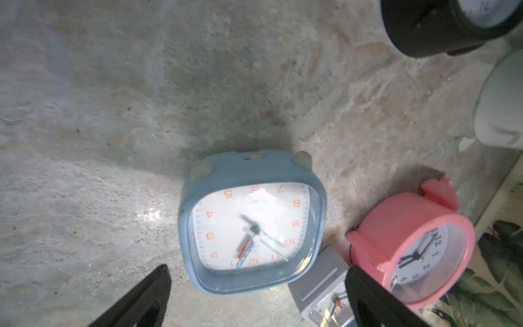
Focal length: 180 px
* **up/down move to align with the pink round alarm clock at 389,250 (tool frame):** down: 4.6 centimeters
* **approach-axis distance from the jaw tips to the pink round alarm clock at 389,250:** 5.1 centimeters
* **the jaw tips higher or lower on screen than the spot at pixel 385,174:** lower
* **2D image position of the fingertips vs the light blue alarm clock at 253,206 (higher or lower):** lower
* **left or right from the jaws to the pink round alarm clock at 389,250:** right
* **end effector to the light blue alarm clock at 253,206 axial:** 2.7 centimeters
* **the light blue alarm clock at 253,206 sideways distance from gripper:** left: 0.3 centimeters
